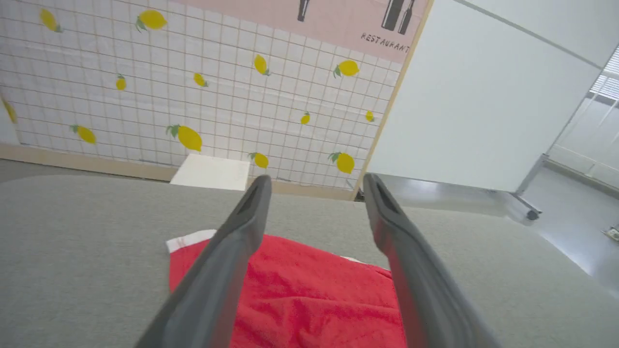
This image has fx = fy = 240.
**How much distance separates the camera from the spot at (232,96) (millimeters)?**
764 millimeters, roughly.

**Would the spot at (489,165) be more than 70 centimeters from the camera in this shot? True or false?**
true

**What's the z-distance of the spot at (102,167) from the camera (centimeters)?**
I'd estimate 82.8 centimeters.

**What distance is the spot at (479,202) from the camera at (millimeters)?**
About 1373 millimeters.

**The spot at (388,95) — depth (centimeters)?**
83.0 centimeters, roughly.

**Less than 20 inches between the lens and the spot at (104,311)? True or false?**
true

